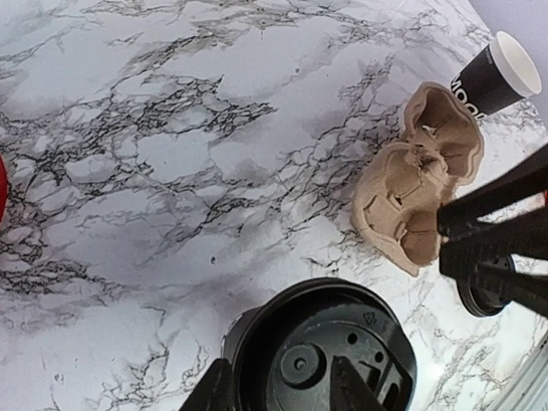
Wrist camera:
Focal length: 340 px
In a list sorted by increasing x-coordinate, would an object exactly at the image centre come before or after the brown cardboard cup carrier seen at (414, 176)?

before

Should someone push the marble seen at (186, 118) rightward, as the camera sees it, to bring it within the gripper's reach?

yes

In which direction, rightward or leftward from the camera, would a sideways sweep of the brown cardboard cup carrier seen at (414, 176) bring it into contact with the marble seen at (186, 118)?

leftward

